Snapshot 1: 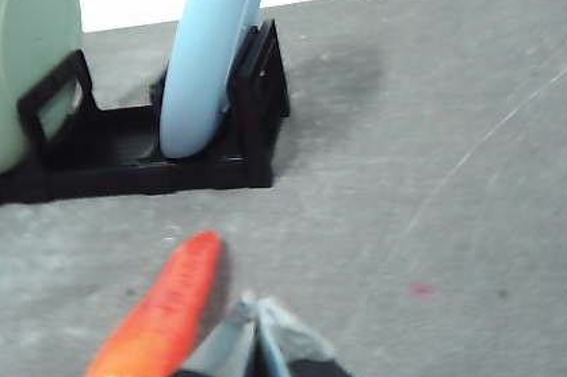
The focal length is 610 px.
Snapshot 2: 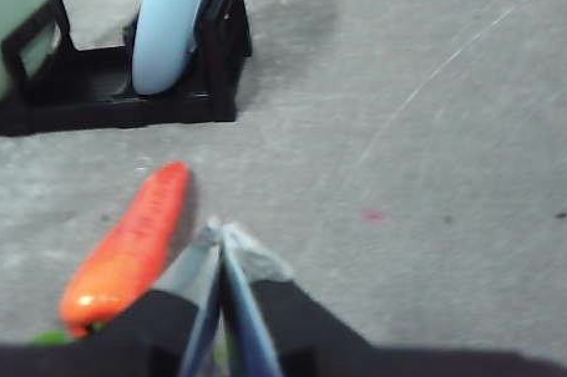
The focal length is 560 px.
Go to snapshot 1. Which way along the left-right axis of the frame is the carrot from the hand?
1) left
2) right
1

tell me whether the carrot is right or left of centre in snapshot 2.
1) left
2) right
1

